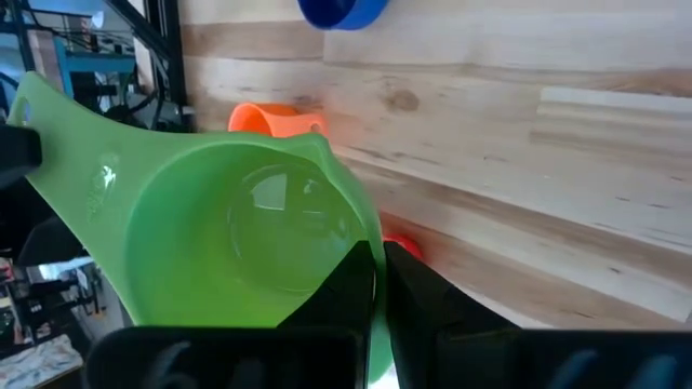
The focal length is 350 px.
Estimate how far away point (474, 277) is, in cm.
30.6
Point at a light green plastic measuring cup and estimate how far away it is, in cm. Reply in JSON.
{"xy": [217, 219], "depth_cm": 13.8}
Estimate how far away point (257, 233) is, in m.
0.141
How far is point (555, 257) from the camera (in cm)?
25.9
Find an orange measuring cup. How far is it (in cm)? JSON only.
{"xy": [273, 119], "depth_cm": 34.9}
